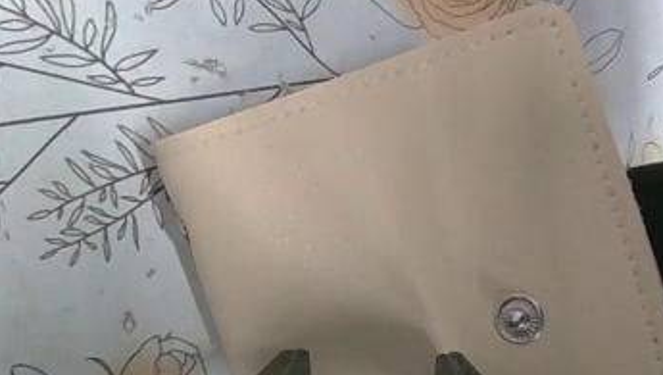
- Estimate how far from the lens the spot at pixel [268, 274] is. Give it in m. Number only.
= 0.149
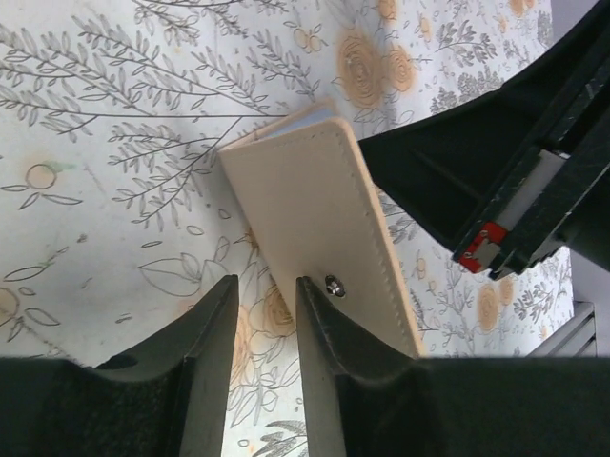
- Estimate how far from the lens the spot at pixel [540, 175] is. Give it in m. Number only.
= 0.143
